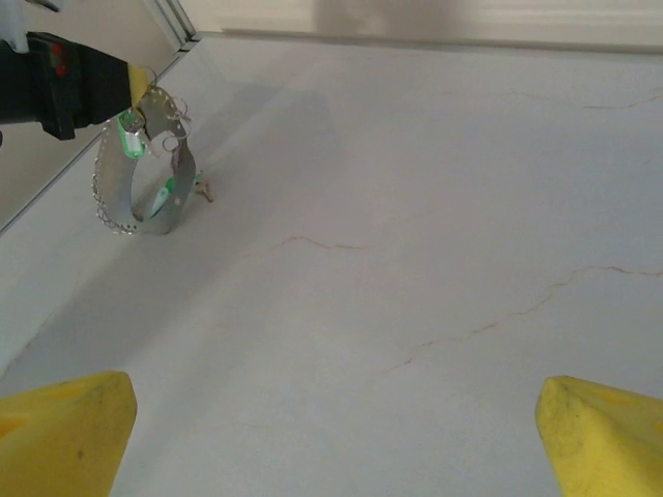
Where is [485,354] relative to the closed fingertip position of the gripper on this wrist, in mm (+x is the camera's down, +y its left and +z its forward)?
(40, -106, 186)

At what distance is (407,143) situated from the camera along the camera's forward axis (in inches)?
16.24

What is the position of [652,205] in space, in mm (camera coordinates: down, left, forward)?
(-32, -243, 304)

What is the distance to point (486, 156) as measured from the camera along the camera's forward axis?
14.73 inches

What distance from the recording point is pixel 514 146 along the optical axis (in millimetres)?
372

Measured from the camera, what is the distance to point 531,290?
0.967ft

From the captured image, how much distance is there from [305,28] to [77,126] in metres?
0.405

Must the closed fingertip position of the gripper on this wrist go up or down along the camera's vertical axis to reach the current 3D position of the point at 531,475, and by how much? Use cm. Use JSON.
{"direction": "down", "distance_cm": 9.9}

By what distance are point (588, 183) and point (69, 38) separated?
2.383ft

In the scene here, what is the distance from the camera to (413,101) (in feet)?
1.461

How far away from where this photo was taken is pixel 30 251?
0.496 meters

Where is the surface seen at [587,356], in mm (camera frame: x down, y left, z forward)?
(70, -167, 261)

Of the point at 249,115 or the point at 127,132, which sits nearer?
the point at 127,132

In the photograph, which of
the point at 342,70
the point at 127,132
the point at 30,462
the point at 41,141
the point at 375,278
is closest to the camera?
the point at 30,462

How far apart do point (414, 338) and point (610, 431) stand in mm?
232

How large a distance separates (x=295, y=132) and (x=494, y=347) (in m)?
0.321

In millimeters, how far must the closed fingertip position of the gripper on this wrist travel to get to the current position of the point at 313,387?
219

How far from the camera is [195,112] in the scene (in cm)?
56.3

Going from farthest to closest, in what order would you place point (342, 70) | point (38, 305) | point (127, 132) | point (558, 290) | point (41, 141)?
point (41, 141)
point (342, 70)
point (38, 305)
point (127, 132)
point (558, 290)

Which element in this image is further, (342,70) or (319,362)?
(342,70)

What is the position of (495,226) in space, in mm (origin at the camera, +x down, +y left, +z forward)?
(-18, -136, 332)

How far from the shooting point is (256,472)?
27.9 centimetres

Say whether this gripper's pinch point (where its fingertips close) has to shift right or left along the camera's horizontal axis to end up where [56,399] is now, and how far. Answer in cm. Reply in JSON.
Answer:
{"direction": "left", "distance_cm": 5.3}

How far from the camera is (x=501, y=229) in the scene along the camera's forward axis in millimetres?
329

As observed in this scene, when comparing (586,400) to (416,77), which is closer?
(586,400)

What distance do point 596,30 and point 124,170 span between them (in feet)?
1.614

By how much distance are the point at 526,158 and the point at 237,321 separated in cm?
29.3
